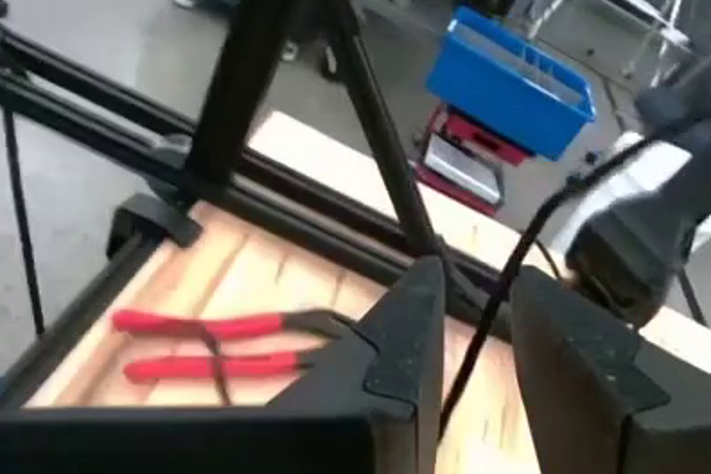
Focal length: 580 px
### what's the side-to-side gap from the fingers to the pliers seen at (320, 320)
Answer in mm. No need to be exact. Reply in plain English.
Just about 91 millimeters left.

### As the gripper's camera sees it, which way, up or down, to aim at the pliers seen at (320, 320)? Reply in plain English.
Down.

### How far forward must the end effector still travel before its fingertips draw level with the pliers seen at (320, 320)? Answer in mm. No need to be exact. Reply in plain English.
About 282 millimeters along the axis.

